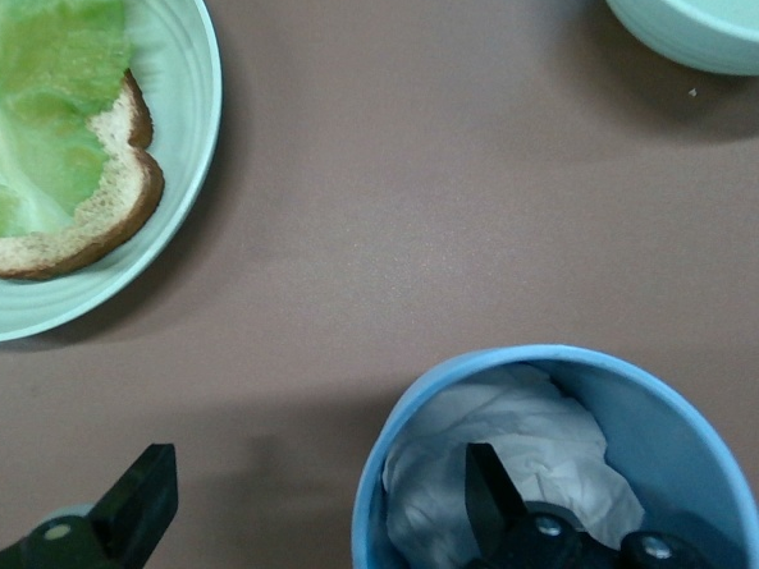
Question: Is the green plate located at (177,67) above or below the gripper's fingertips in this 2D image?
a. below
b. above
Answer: b.

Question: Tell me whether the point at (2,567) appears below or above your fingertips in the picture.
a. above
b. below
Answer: b.

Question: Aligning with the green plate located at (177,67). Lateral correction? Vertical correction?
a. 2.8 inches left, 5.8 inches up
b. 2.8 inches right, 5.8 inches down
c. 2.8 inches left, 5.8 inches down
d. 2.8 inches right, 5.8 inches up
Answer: a.

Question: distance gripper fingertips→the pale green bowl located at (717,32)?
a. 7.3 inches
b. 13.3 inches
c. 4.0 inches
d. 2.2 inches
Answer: a.

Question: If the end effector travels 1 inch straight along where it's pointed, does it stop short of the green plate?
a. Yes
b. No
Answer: a.

